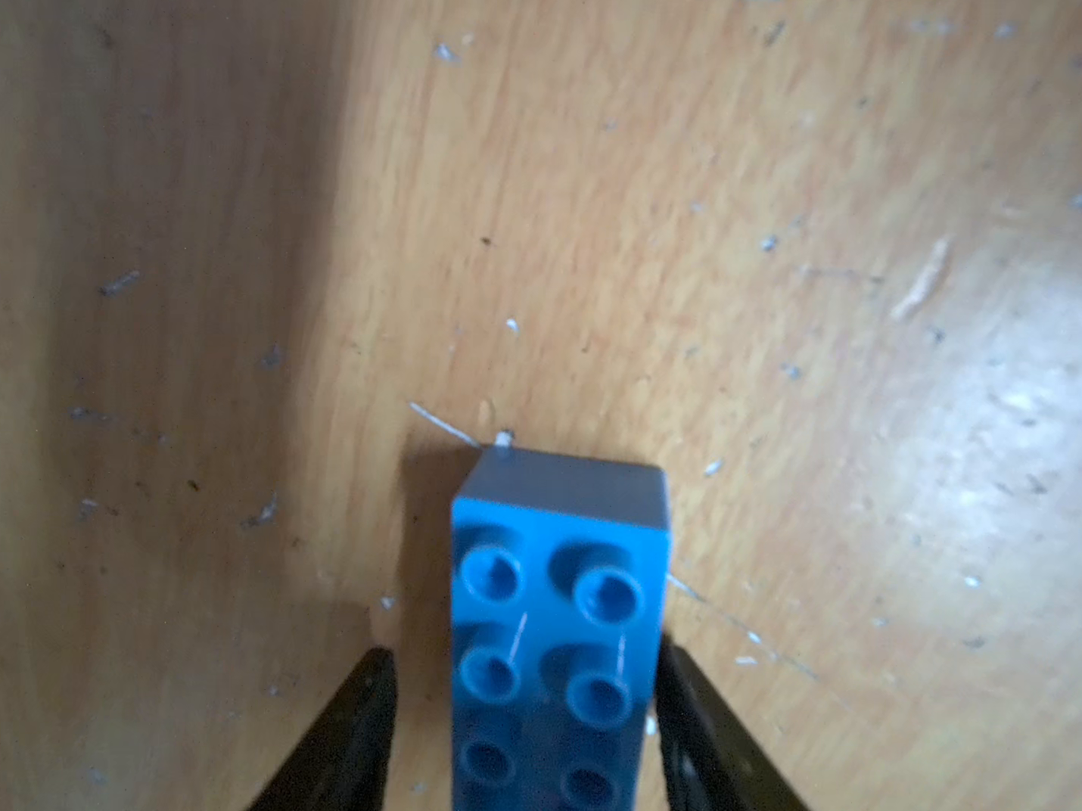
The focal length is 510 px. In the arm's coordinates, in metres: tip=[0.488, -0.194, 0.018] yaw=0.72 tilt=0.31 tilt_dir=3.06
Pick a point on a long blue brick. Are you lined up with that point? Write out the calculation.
Long blue brick: at (556, 631)
Spot straight below the gripper: (514, 669)
Gap right in the picture ≈ 0.009 m
Gap up in the picture ≈ 0.020 m
Picture right, in the arm's axes = (cos(yaw), sin(yaw)) = (cos(0.72), sin(0.72)) = (0.752, 0.659)
Picture up, in the arm's axes = (-sin(yaw), cos(yaw)) = (-0.659, 0.752)
Move = gap right × picture right + gap up × picture up = 0.009 × (0.752, 0.659) + 0.020 × (-0.659, 0.752) = (-0.006, 0.021) m
New position = tip + move = (0.488, -0.194) + (-0.006, 0.021) = (0.482, -0.173) m
Distance to move = √((-0.006)² + 0.021²) = 0.022 m
Lined up (within 0.02 m)? 0.022 ≥ 0.02, so no
